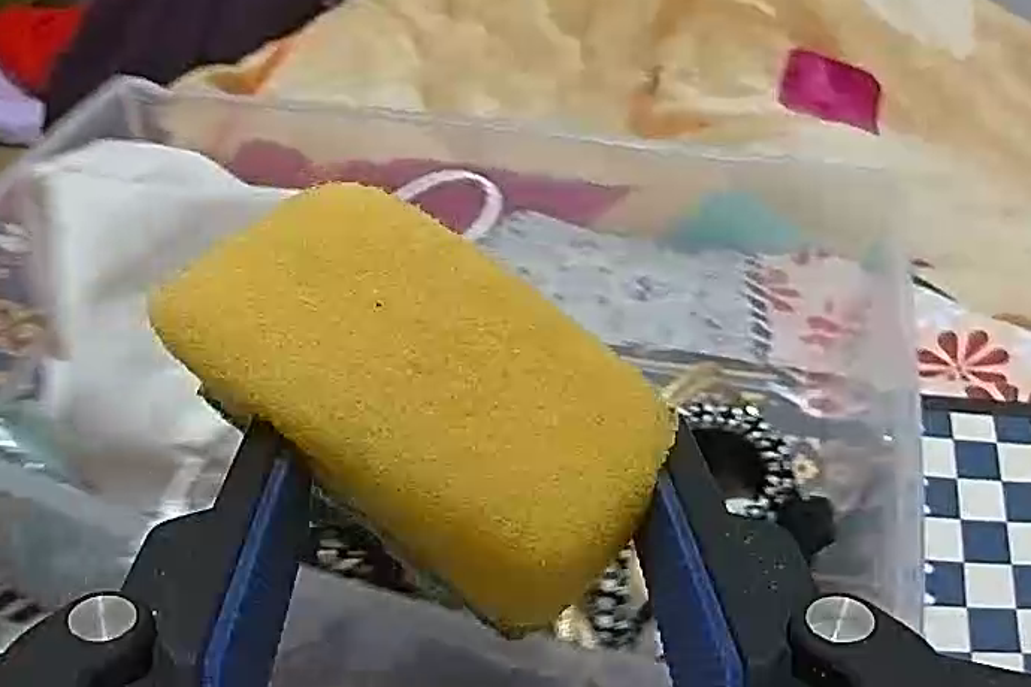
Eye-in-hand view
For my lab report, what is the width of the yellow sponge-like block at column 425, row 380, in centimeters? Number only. 3.5
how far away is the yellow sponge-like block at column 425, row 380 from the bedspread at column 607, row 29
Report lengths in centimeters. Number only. 67.6
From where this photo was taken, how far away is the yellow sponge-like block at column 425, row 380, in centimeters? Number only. 10.9
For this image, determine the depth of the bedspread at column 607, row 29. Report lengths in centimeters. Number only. 74.9
